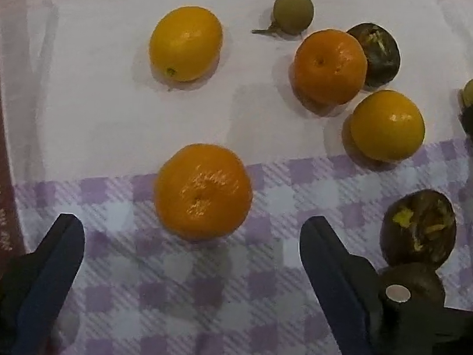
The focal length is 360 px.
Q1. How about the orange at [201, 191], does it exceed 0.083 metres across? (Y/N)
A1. N

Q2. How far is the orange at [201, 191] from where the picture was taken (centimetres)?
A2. 13.8 centimetres

